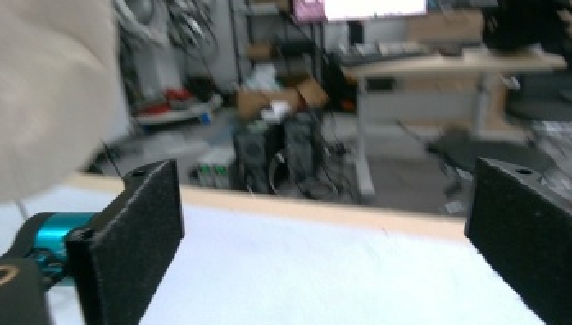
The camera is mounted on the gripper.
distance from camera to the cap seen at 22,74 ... 21.9 cm.
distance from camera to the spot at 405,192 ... 181.6 cm.
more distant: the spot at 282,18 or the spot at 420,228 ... The spot at 282,18.
